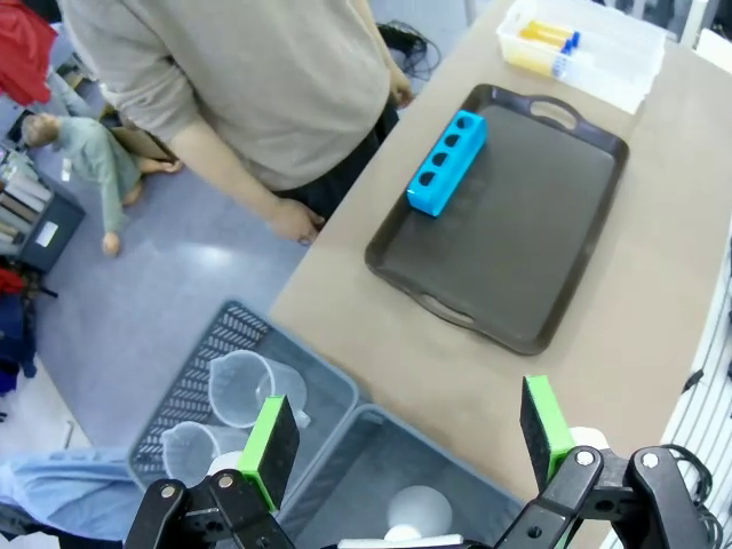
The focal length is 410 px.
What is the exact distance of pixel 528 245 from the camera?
56.5 cm

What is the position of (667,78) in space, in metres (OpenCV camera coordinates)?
(0.584, -0.397, 0.593)

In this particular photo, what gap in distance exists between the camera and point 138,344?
5.894 feet

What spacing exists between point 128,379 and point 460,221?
182.6cm

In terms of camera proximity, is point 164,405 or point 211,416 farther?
point 211,416

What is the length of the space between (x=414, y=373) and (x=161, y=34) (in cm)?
57.0

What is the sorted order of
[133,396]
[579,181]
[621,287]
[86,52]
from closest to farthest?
[86,52] < [621,287] < [579,181] < [133,396]

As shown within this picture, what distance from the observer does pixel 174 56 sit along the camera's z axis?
471mm

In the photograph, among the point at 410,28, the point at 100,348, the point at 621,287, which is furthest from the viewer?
the point at 410,28

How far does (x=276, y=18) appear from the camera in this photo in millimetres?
490

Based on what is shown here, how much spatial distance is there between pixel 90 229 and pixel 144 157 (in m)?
0.585

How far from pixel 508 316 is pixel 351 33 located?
52.3 centimetres

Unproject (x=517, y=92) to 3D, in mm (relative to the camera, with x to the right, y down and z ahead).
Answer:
(264, -337, 658)

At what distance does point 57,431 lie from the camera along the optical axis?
1767mm

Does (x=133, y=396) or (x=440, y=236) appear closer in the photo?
(x=440, y=236)

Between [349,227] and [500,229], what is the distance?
0.232 metres

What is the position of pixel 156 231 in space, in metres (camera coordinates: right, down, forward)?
(-1.135, -0.263, 2.006)

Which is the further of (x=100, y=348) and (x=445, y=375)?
(x=100, y=348)

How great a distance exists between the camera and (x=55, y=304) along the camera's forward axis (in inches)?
82.02

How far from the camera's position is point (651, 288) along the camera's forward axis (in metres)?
0.503

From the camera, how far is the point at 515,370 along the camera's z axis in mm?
521

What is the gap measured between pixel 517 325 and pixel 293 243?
1361mm

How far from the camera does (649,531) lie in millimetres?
64
